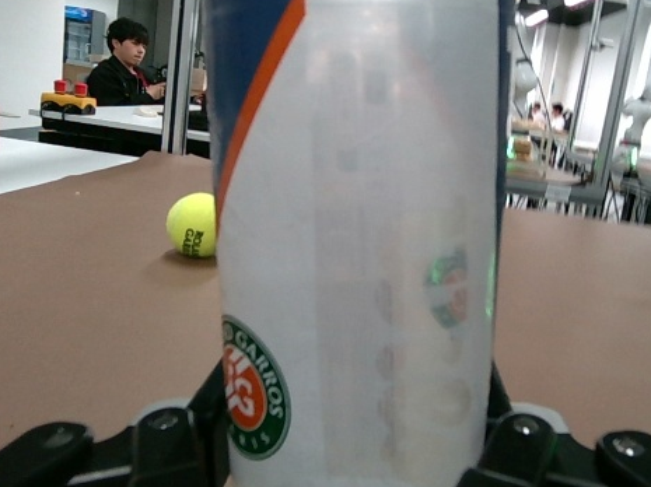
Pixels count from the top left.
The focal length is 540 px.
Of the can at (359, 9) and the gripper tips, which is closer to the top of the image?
The can at (359, 9) is closer to the top edge than the gripper tips.
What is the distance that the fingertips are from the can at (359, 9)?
Straight-line range from the fingertips to the can: 11.7cm.
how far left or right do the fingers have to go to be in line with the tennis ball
Seen from the wrist camera, the tennis ball is offset from the fingertips by 20.0cm to the left.
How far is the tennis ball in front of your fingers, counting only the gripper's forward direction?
Projected onto the approach axis, the distance from the fingertips to the tennis ball comes to 39.6cm.
